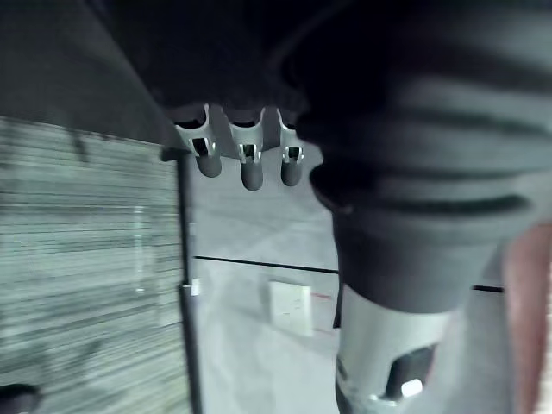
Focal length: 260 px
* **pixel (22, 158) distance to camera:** 0.42 m
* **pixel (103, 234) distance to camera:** 0.50 m
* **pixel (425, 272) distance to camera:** 0.07 m
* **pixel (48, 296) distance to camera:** 0.44 m
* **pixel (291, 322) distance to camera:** 0.47 m
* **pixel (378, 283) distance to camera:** 0.08 m
